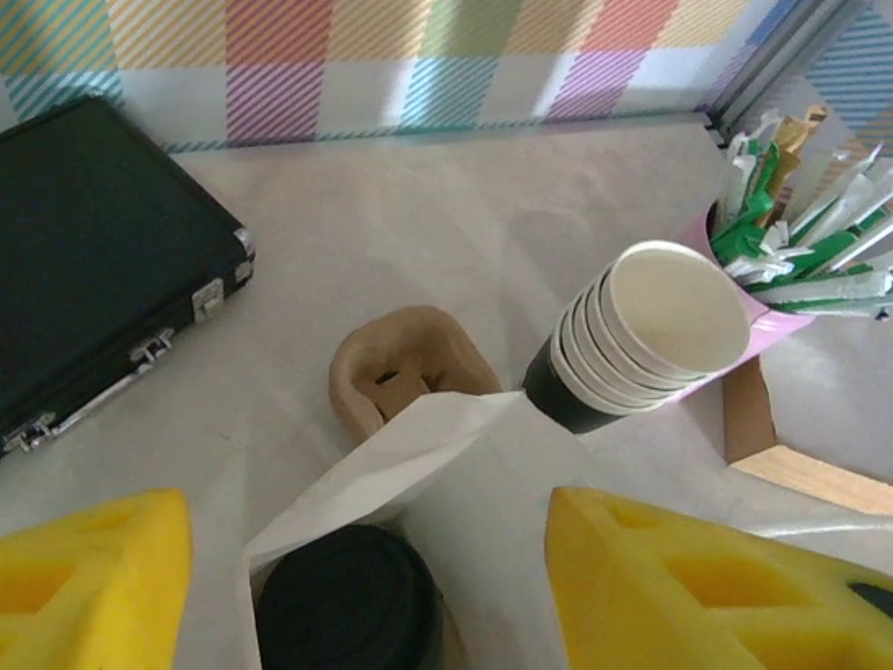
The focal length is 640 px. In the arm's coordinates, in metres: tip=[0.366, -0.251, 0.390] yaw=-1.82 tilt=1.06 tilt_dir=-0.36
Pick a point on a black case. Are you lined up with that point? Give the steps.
Black case: pixel (30, 271)
Spot straight below the gripper: (261, 646)
Gap right in the picture ≈ -0.168 m
Gap up in the picture ≈ 0.223 m
Picture right, in the arm's axes = (cos(yaw), sin(yaw)) = (cos(-1.82), sin(-1.82)) = (-0.247, -0.969)
Picture up, in the arm's axes = (-sin(yaw), cos(yaw)) = (0.969, -0.247)
Move = gap right × picture right + gap up × picture up = -0.168 × (-0.247, -0.969) + 0.223 × (0.969, -0.247) = (0.258, 0.108) m
Goal = tip + move = (0.366, -0.251) + (0.258, 0.108) = (0.624, -0.143) m
Distance to move = √(0.258² + 0.108²) = 0.280 m
Lined up (within 0.02 m)? 0.280 ≥ 0.02, so no
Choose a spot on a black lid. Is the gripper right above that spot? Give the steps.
Black lid: pixel (347, 600)
Spot straight below the gripper: (261, 646)
Gap right in the picture ≈ 0.038 m
Gap up in the picture ≈ 0.018 m
Picture right, in the arm's axes = (cos(yaw), sin(yaw)) = (cos(-1.82), sin(-1.82)) = (-0.247, -0.969)
Picture up, in the arm's axes = (-sin(yaw), cos(yaw)) = (0.969, -0.247)
Move = gap right × picture right + gap up × picture up = 0.038 × (-0.247, -0.969) + 0.018 × (0.969, -0.247) = (0.008, -0.041) m
Goal = tip + move = (0.366, -0.251) + (0.008, -0.041) = (0.374, -0.292) m
Distance to move = √(0.008² + (-0.041)²) = 0.042 m
Lined up (within 0.02 m)? 0.042 ≥ 0.02, so no
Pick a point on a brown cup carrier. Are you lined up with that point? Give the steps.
Brown cup carrier: pixel (409, 352)
Spot straight below the gripper: (261, 646)
Gap right in the picture ≈ 0.099 m
Gap up in the picture ≈ 0.196 m
Picture right, in the arm's axes = (cos(yaw), sin(yaw)) = (cos(-1.82), sin(-1.82)) = (-0.247, -0.969)
Picture up, in the arm's axes = (-sin(yaw), cos(yaw)) = (0.969, -0.247)
Move = gap right × picture right + gap up × picture up = 0.099 × (-0.247, -0.969) + 0.196 × (0.969, -0.247) = (0.165, -0.144) m
Goal = tip + move = (0.366, -0.251) + (0.165, -0.144) = (0.531, -0.395) m
Distance to move = √(0.165² + (-0.144)²) = 0.219 m
Lined up (within 0.02 m)? 0.219 ≥ 0.02, so no
